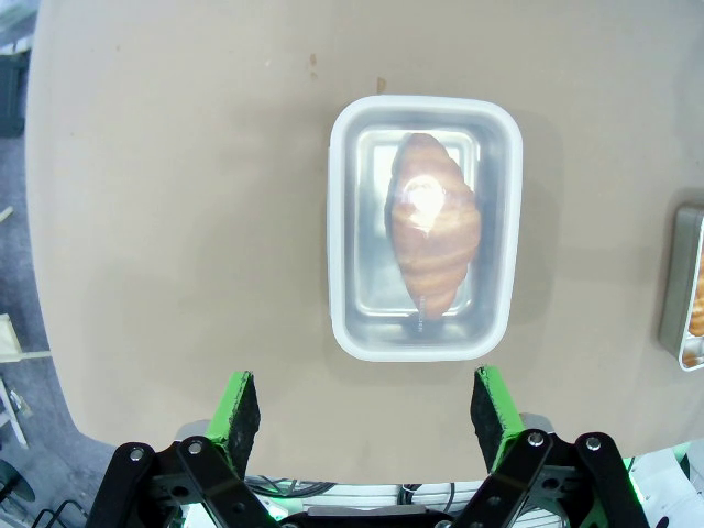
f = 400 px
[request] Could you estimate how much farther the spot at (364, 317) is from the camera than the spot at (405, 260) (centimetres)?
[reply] 4.9 cm
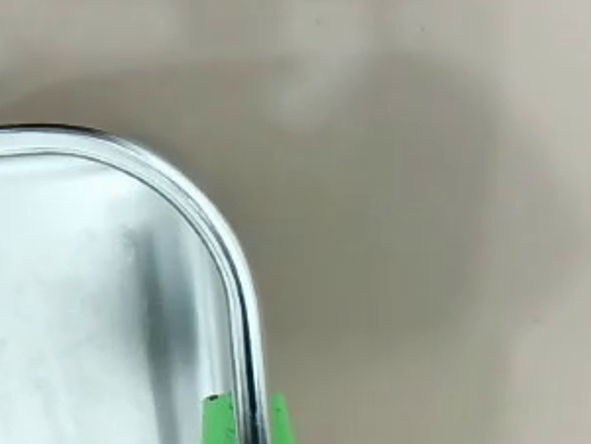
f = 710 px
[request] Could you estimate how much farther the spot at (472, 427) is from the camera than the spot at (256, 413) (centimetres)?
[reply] 4.9 cm
